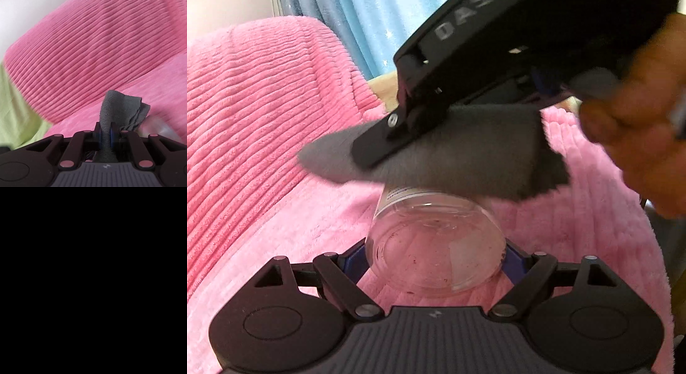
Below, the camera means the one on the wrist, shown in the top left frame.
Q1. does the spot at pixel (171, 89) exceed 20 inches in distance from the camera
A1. Nope

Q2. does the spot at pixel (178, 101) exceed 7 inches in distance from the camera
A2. Yep

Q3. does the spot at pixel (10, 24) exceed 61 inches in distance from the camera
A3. Nope

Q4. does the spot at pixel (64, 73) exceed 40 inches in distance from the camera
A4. Nope

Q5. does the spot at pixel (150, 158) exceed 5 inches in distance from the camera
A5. Nope

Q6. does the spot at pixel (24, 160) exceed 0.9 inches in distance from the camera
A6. Yep

